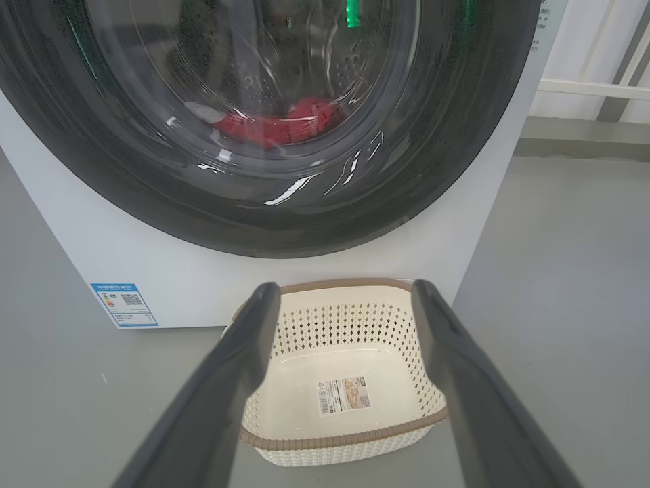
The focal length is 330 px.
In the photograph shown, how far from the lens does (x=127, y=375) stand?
553mm

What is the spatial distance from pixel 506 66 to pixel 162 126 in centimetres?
35.7

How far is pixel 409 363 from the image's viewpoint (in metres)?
0.536

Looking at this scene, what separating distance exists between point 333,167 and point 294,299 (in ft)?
0.739

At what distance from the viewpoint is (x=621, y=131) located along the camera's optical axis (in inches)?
51.62

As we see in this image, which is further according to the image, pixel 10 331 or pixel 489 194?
pixel 10 331

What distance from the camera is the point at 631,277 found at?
73.1 centimetres

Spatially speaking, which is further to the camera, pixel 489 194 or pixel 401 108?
pixel 489 194

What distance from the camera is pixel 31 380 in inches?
21.49

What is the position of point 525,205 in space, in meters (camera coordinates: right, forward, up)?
(0.616, 0.978, 0.120)

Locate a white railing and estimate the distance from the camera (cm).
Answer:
(643, 91), 119.1 cm

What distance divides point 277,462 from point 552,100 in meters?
1.705

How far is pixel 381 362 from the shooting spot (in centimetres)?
56.0

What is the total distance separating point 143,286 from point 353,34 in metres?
0.456

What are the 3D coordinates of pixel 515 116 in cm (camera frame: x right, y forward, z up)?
(21.7, 36.5, 14.5)

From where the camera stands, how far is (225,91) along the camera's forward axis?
0.423 meters

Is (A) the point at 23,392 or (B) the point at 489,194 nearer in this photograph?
(B) the point at 489,194

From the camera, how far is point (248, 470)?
0.442 m
